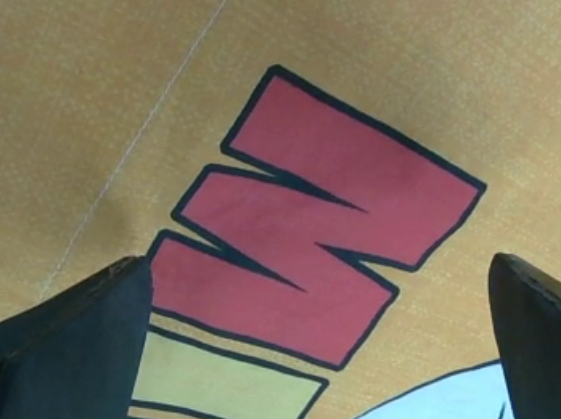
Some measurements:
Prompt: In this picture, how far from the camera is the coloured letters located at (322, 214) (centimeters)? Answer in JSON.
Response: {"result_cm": 16.6}

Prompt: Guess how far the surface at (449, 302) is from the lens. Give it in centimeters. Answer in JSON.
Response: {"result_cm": 19.5}

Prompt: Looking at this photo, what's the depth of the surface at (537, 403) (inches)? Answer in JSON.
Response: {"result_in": 4.5}

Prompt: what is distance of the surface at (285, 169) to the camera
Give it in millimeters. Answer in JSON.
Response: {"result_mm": 156}

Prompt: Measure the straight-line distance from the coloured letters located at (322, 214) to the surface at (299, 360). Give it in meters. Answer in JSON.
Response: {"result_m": 0.053}

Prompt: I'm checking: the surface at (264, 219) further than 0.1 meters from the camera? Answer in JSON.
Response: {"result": true}

